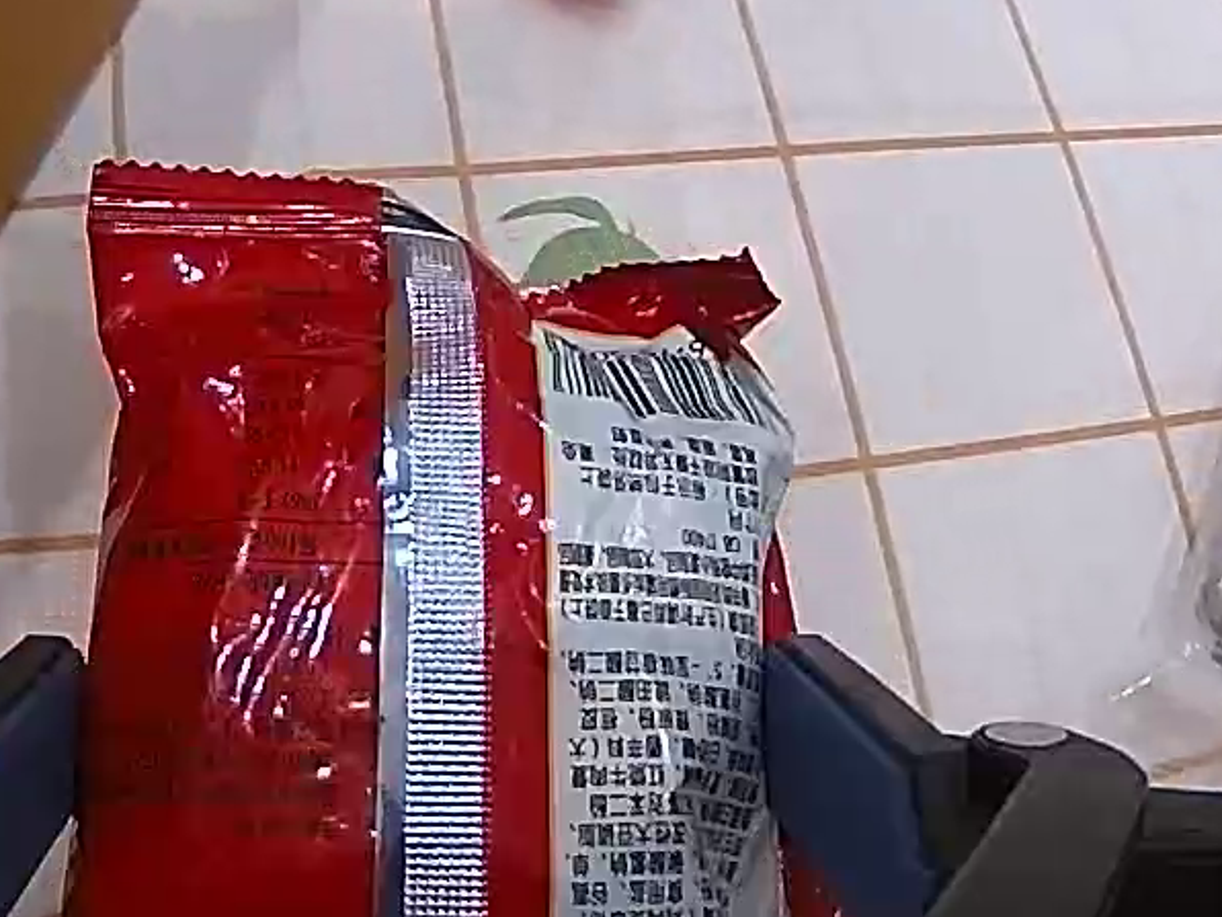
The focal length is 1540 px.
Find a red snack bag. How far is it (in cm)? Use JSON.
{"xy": [425, 799], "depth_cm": 13.3}
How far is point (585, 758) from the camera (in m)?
0.14
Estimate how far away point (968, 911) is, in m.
0.08
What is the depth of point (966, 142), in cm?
22.9
